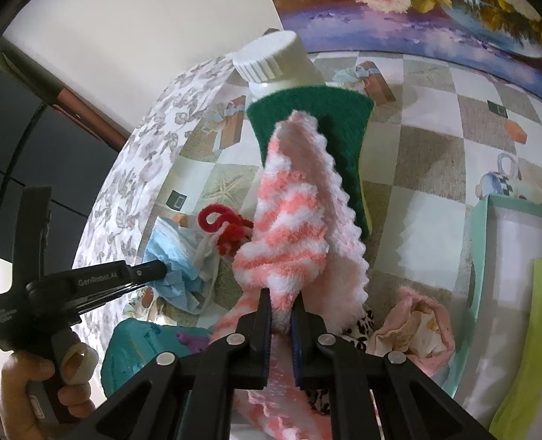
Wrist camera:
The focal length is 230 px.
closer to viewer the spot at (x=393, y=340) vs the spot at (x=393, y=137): the spot at (x=393, y=340)
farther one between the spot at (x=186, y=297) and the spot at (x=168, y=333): the spot at (x=186, y=297)
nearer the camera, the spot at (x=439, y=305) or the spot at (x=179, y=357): the spot at (x=179, y=357)
